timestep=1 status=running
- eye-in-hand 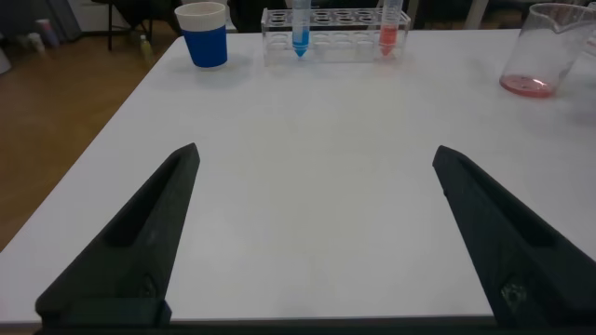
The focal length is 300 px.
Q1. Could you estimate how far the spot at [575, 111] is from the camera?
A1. 401 mm.

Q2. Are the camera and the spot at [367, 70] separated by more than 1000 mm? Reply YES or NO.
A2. NO.

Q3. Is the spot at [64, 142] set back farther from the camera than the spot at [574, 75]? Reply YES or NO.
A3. YES.

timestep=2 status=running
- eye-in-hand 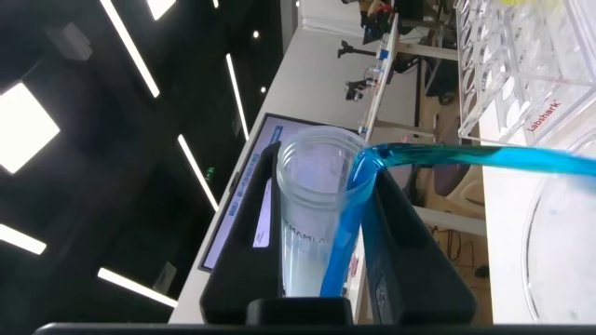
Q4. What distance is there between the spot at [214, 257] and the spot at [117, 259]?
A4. 2350 mm.

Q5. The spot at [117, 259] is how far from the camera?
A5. 4241 mm.

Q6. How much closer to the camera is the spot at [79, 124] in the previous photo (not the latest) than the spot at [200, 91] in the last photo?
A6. 3350 mm.

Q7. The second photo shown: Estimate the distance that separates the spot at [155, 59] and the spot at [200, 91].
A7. 969 mm.

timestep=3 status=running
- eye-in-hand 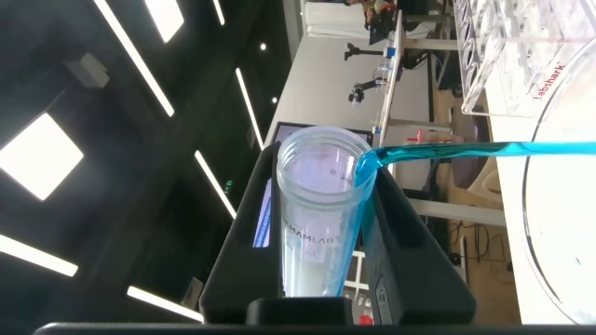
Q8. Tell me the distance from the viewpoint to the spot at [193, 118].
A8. 4805 mm.

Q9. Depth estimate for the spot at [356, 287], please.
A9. 1652 mm.

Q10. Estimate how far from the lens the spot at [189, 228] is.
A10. 5025 mm.

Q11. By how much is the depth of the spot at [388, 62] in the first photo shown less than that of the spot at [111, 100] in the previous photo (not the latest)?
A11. 3243 mm.

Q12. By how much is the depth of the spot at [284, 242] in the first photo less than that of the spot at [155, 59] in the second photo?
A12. 3921 mm.

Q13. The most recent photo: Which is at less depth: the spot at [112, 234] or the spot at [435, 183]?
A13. The spot at [435, 183].

